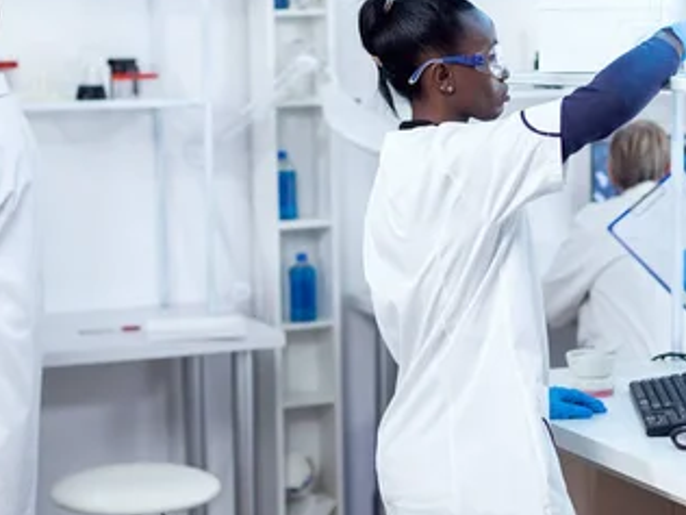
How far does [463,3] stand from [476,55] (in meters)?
0.08

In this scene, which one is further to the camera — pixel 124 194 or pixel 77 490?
pixel 124 194

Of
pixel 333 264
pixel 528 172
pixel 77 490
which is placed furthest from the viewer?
pixel 333 264

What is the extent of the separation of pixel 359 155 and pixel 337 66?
302 millimetres

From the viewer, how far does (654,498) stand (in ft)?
9.47

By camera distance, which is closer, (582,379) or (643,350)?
(582,379)

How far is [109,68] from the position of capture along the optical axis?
4400 millimetres

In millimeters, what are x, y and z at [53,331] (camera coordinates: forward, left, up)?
(4224, 738, -188)

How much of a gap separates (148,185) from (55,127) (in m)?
0.30

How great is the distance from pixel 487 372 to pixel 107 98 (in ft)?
7.05

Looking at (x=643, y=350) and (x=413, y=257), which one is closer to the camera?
(x=413, y=257)

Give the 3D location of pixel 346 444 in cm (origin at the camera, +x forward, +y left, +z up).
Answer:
(482, -1, -54)

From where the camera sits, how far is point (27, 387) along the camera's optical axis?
10.6 feet

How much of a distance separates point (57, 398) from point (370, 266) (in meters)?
2.18

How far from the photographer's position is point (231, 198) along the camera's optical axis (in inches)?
184

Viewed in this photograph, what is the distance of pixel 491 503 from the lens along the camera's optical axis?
239 centimetres

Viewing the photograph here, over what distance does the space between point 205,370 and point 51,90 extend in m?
0.89

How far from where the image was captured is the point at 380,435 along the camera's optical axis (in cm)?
254

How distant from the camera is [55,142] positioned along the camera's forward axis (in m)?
4.49

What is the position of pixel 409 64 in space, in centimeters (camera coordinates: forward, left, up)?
(250, -10, 29)

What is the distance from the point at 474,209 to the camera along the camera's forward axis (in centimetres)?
238

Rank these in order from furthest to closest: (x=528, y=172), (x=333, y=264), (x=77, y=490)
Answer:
(x=333, y=264), (x=77, y=490), (x=528, y=172)

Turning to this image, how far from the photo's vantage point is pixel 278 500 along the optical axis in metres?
4.44
